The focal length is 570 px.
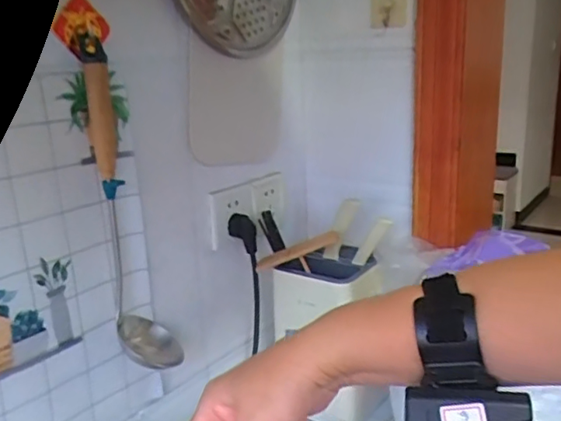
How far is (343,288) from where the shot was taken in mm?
810

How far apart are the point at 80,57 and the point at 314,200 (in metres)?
0.521

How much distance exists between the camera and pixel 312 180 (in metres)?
0.987

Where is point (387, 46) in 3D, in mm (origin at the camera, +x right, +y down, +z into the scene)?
(153, -234, 823)

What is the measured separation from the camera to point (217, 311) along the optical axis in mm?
872

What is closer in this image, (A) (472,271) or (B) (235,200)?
(A) (472,271)

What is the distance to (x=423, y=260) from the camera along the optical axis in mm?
800

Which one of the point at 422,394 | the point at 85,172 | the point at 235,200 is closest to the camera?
the point at 422,394

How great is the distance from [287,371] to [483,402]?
117 mm

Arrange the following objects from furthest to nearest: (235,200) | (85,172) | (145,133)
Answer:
(235,200) > (145,133) > (85,172)

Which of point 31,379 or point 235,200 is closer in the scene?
point 31,379

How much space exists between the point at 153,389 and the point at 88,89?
0.398 meters

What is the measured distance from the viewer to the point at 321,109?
2.958ft

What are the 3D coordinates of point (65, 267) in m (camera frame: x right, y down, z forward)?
(-0.238, 0.063, 0.635)

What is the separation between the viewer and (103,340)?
2.257 ft

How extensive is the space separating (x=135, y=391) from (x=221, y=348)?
0.179 m

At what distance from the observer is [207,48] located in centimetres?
76.5

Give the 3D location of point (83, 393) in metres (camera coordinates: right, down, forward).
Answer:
(-0.234, 0.217, 0.681)

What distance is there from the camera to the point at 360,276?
0.817 m

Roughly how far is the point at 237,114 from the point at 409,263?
0.329m

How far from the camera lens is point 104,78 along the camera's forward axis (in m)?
0.614

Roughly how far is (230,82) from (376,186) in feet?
0.916

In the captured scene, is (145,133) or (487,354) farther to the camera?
(145,133)
